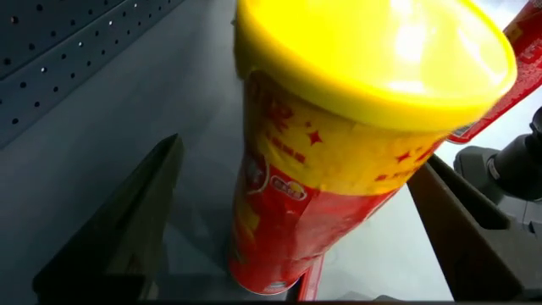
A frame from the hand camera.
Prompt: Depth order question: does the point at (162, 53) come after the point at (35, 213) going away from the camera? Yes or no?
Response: Yes

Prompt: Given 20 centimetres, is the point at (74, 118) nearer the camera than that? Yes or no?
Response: No

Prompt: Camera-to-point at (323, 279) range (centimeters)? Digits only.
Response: 24.5

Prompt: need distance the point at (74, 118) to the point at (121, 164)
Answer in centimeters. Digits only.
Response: 8.5

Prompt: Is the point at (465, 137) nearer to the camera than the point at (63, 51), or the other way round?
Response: point at (63, 51)

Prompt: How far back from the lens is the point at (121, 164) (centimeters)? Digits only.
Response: 26.4

